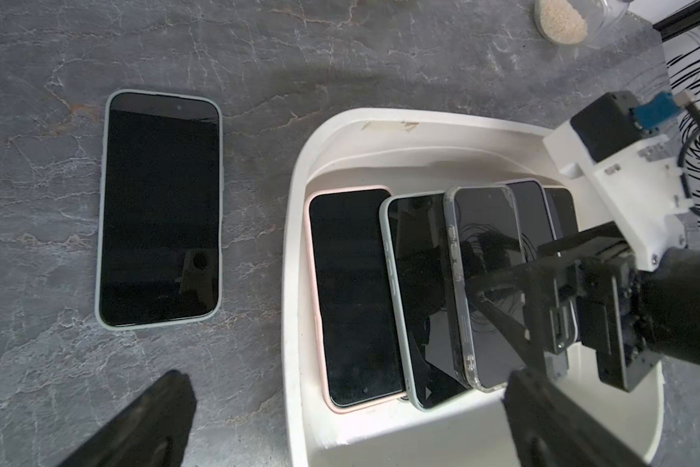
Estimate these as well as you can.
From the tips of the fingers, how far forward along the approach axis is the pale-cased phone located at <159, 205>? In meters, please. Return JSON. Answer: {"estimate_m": 0.142}
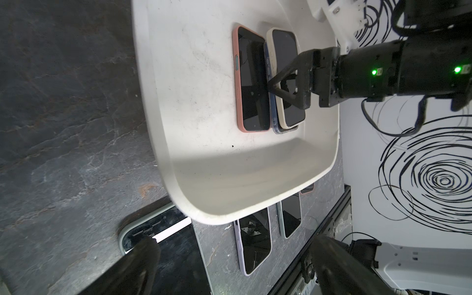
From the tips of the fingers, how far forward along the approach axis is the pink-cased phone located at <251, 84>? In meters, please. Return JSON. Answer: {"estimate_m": 0.217}
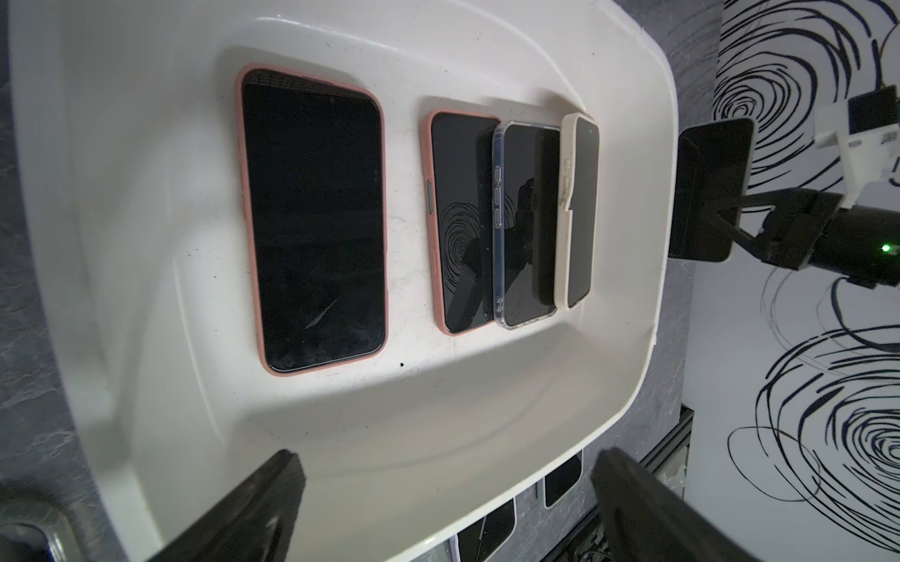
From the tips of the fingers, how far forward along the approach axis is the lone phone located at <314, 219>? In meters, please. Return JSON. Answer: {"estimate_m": 0.109}
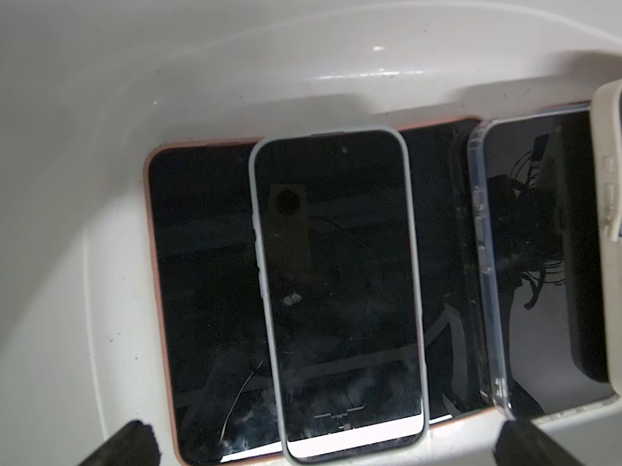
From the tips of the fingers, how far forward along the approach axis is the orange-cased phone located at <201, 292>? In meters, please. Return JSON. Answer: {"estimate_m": 0.074}
